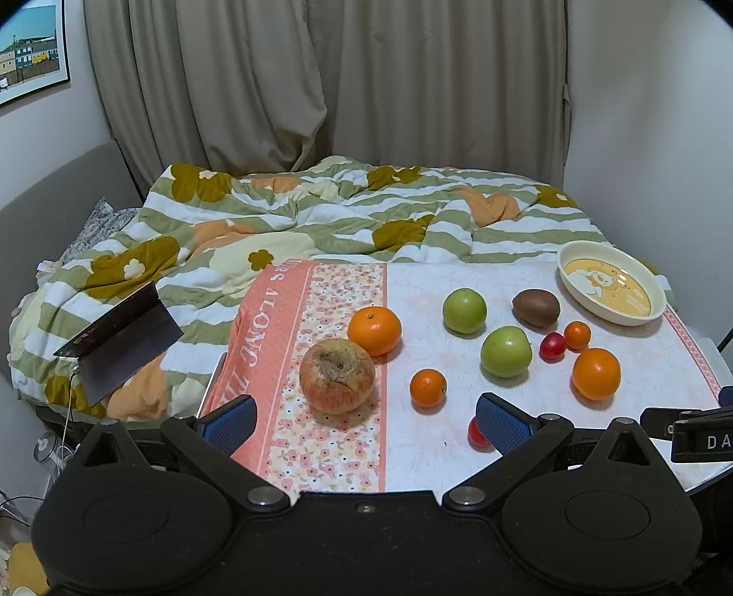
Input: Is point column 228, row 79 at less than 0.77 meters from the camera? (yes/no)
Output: no
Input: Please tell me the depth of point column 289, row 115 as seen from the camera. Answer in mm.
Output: The camera is 1193 millimeters from point column 289, row 115.
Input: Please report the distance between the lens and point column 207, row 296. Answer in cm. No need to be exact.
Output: Roughly 79 centimeters from the viewpoint.
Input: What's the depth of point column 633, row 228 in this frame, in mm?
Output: About 897 millimeters from the camera.
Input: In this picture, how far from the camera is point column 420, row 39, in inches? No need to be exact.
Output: I'd say 42 inches.
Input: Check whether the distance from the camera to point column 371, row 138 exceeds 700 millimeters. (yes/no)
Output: yes
